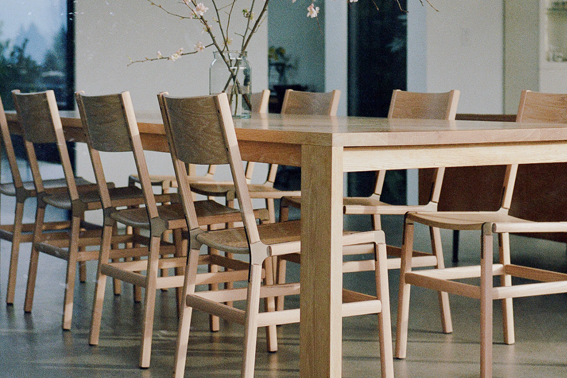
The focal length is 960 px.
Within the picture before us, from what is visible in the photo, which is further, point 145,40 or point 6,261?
point 145,40

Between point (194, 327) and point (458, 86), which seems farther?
point (458, 86)

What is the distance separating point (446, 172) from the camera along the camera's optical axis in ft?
15.7

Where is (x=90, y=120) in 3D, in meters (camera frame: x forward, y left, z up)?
(3.06, 0.61, 0.22)

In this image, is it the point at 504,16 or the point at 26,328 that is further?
the point at 504,16

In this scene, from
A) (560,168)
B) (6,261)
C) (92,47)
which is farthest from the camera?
(92,47)

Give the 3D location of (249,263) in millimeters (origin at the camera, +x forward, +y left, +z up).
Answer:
(2485, 87, -192)

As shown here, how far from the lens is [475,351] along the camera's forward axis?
9.88 ft

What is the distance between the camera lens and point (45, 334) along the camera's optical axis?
3.29 metres

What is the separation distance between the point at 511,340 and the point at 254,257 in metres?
1.11

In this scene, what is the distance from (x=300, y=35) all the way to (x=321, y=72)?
0.33m

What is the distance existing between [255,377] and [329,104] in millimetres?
1543

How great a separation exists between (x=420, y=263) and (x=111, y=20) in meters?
3.61

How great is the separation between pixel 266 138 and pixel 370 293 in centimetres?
178

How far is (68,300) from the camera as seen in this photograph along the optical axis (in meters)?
3.37

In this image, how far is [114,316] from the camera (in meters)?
3.56

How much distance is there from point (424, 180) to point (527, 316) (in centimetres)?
133

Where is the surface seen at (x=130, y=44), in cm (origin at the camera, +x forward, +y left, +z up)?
(621, 99, 93)

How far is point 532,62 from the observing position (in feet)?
22.0

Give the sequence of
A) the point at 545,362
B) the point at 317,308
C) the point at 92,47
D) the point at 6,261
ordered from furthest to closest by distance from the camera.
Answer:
the point at 92,47, the point at 6,261, the point at 545,362, the point at 317,308

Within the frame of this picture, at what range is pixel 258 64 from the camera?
670 cm

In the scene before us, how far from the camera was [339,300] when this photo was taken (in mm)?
2193

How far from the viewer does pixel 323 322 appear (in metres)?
2.21
